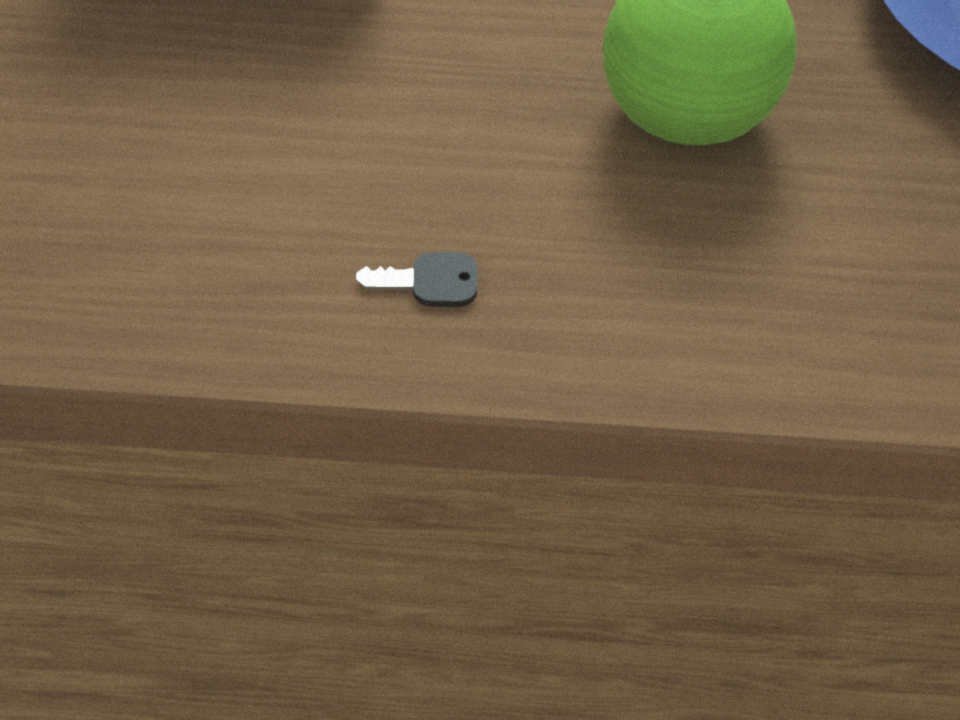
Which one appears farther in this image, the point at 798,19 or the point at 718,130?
the point at 798,19

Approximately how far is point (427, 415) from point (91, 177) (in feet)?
0.52

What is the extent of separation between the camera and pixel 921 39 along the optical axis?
0.50m

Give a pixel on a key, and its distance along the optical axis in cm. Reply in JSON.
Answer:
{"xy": [429, 279], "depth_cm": 44.5}

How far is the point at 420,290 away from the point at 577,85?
0.12 metres

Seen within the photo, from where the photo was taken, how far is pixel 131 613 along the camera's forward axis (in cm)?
124.6

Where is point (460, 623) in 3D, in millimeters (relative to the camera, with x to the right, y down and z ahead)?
(-18, 246, 1248)

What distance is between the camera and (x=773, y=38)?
17.71 inches

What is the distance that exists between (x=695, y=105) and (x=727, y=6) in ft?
0.11

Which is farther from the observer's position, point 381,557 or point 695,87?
point 381,557

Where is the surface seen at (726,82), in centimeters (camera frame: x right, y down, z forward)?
(8.3, -9.3, 44.7)

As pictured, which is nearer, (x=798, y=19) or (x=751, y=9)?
(x=751, y=9)

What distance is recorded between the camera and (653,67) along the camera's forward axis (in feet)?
1.48

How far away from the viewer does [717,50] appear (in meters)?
0.44

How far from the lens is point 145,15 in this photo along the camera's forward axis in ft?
1.74

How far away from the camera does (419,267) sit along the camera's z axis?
44.8cm

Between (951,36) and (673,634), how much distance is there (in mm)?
823

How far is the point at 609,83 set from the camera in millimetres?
478
